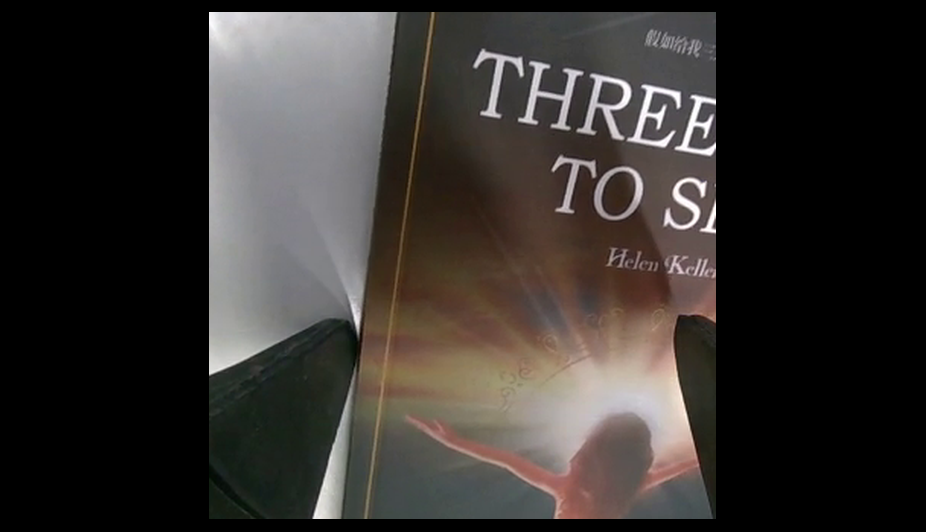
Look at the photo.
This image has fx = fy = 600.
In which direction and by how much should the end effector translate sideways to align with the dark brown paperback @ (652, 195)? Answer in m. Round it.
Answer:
Right 0.03 meters
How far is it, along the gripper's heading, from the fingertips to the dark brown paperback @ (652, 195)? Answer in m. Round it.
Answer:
0.02 meters
